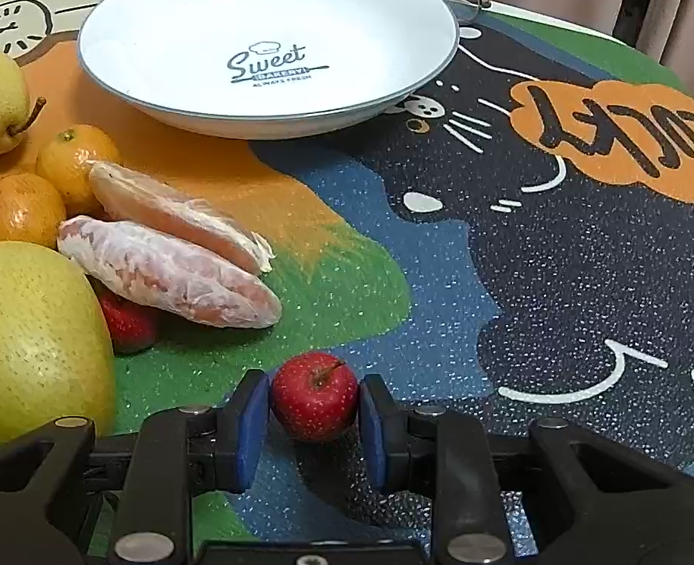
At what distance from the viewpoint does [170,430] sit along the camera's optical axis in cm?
8.9

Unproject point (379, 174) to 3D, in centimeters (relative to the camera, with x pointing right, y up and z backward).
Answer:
(1.6, 5.1, -26.3)

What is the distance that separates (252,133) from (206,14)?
0.15 meters

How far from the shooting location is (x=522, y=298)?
0.22 meters

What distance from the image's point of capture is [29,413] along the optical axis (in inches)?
5.15

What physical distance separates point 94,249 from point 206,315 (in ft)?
0.15

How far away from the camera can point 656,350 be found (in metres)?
0.21

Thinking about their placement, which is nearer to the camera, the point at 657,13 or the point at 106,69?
the point at 106,69

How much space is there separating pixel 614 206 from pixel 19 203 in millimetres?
270

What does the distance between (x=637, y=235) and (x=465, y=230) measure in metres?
0.09

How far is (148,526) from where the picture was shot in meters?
0.06

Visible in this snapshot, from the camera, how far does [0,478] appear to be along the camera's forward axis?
7.1 cm

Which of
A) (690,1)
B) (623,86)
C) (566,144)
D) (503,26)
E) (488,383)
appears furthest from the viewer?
(690,1)

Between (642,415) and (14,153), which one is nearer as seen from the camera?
(642,415)

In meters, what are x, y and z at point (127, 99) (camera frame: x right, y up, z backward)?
(-0.094, 0.079, -0.223)

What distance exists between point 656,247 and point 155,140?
10.04 inches

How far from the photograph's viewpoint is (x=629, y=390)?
20.0 cm

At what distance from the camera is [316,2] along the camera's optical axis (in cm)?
33.8

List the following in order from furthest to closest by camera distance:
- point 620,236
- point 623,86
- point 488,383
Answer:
point 623,86, point 620,236, point 488,383

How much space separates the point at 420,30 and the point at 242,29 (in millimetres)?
114

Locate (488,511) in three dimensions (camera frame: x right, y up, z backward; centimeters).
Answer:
(1.9, -3.0, -6.8)

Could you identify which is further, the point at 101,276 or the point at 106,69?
the point at 106,69

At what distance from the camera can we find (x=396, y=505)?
0.17 m
